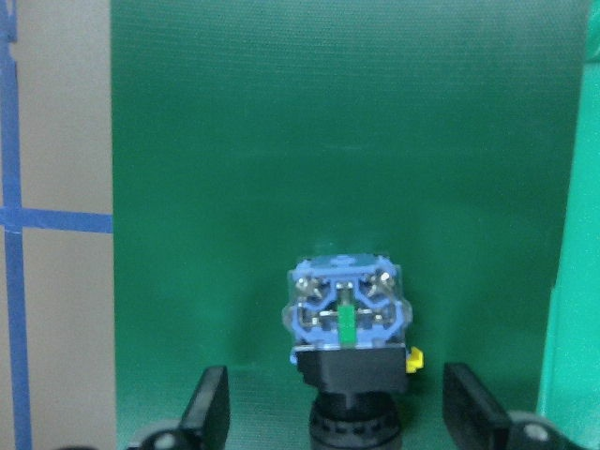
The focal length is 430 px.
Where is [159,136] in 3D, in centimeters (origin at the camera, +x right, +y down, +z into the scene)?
(-5.0, -3.0, 15.0)

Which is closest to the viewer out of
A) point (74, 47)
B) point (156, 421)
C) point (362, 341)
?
point (362, 341)

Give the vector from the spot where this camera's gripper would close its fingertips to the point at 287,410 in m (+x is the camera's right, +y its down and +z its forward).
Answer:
(-0.018, 0.010, 0.001)

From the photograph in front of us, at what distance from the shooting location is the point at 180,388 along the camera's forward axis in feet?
0.528

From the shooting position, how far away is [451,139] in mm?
144

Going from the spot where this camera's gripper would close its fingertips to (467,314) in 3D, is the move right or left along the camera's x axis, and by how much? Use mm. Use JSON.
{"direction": "right", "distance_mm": 46}

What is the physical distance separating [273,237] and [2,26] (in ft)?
0.610

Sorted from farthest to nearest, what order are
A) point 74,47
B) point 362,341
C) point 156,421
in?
point 74,47, point 156,421, point 362,341

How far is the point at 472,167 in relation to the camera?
14.5cm

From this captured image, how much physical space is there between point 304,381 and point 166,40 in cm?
12.4

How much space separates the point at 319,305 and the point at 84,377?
0.166m

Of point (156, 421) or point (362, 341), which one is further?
point (156, 421)

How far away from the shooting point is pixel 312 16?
14.4 cm

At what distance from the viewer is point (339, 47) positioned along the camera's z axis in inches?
5.67

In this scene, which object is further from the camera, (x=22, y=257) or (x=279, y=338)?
(x=22, y=257)

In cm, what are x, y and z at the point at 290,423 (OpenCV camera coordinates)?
(-0.6, 7.5, 16.2)

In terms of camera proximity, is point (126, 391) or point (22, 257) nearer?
point (126, 391)

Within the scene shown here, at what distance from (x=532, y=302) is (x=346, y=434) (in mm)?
77

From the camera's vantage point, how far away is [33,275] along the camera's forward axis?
23.1 cm

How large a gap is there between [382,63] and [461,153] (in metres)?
0.040

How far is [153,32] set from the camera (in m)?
0.147

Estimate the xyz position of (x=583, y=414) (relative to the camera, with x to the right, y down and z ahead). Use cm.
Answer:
(14.1, 9.8, 21.8)

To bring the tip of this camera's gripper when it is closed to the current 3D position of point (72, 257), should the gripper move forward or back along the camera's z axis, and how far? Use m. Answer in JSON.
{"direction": "forward", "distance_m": 0.069}

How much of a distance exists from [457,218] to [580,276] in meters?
0.107

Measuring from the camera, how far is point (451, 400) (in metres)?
0.143

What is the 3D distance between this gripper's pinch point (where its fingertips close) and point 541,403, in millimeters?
111

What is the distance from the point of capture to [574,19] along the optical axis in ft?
0.447
